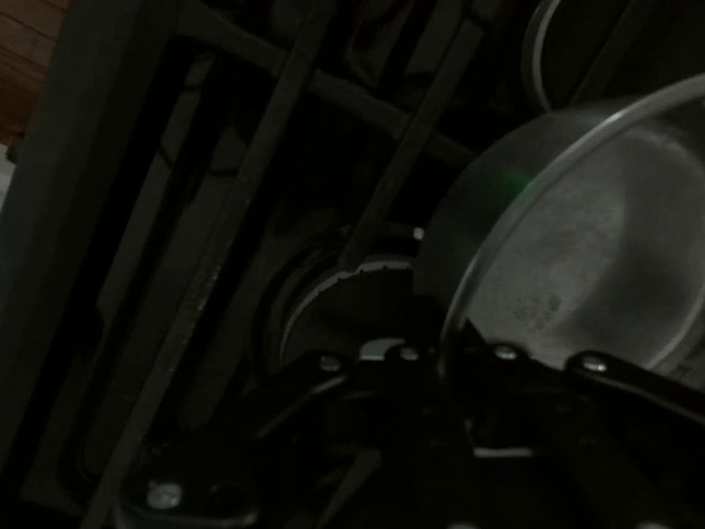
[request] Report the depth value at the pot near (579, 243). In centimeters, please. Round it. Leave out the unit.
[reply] 22
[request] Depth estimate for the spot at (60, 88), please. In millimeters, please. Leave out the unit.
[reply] 185
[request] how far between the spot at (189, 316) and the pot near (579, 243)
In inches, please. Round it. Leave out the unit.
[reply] 6
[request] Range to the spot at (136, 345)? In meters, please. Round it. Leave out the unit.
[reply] 0.25
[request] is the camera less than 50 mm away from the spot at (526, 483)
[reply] Nope.
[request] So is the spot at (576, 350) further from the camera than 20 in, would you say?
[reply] Nope.
